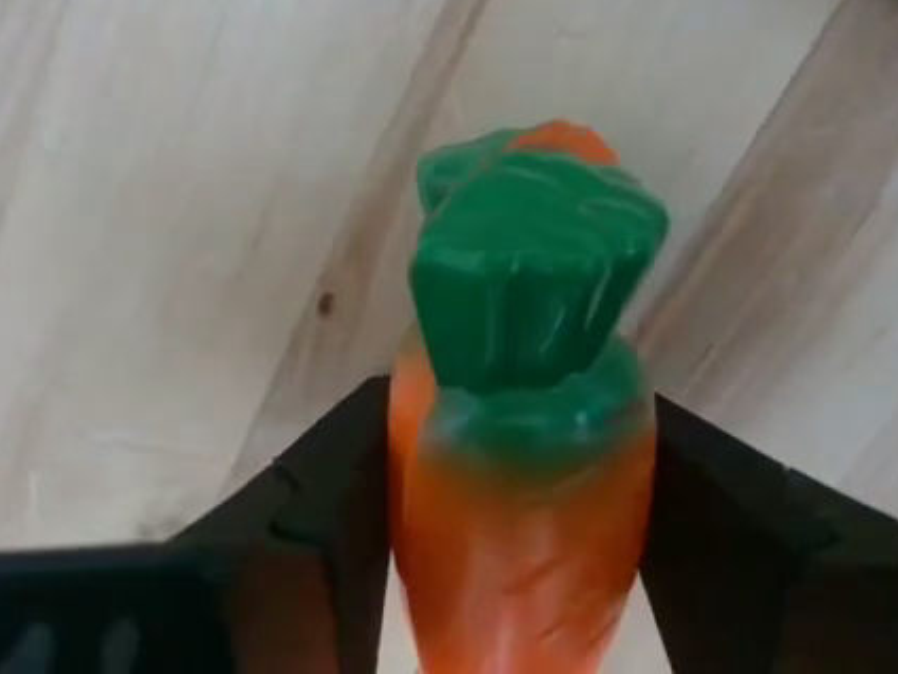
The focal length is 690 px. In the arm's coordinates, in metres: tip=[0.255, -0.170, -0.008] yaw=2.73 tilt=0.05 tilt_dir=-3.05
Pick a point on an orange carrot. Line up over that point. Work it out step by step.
Orange carrot: pixel (519, 505)
Spot straight below the gripper: (520, 419)
Gap right in the picture: about -0.005 m
Gap up in the picture: about 0.011 m (as if seen from straight overhead; perspective puts the point's pixel below the landing spot)
Picture right, in the arm's axes = (cos(yaw), sin(yaw)) = (cos(2.73), sin(2.73)) = (-0.916, 0.400)
Picture up, in the arm's axes = (-sin(yaw), cos(yaw)) = (-0.400, -0.916)
Move = gap right * picture right + gap up * picture up = -0.005 * (-0.916, 0.400) + 0.011 * (-0.400, -0.916) = (0.000, -0.012) m
Target = tip + move = (0.255, -0.170) + (0.000, -0.012) = (0.255, -0.182) m
Length of the move = sqrt(0.000^2 + (-0.012)^2) = 0.012 m
Lined up already (within 0.02 m)? 0.012 < 0.02, so yes
